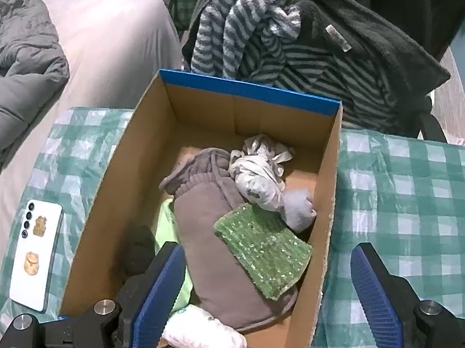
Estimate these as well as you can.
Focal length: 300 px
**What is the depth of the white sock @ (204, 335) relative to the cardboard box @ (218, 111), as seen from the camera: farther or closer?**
closer

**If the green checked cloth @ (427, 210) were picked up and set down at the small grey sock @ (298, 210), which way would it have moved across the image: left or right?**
left

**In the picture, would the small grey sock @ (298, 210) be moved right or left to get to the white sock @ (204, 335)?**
left

